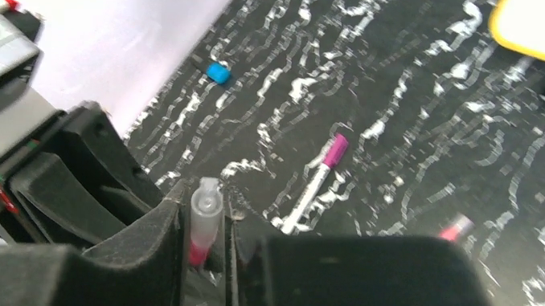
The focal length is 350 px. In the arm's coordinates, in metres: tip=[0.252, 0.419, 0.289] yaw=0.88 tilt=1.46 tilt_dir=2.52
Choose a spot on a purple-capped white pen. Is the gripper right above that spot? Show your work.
Purple-capped white pen: at (334, 153)
Going straight down, the gripper lands at: (358, 289)
Error right in the picture ≈ 0.008 m (measured in the arm's xy plane; from this camera angle, the point appears left of the landing spot)
Error up in the picture ≈ 0.148 m
Picture right, in the arm's axes = (cos(yaw), sin(yaw)) = (cos(0.88), sin(0.88)) = (0.637, 0.771)
Picture up, in the arm's axes = (-sin(yaw), cos(yaw)) = (-0.771, 0.637)
Move = error right * picture right + error up * picture up = 0.008 * (0.637, 0.771) + 0.148 * (-0.771, 0.637) = (-0.109, 0.100) m
Goal = tip + move = (0.252, 0.419) + (-0.109, 0.100) = (0.143, 0.519) m
Distance to move = sqrt((-0.109)^2 + 0.100^2) = 0.148 m
Lined up (within 0.02 m)? 0.148 >= 0.02, so no
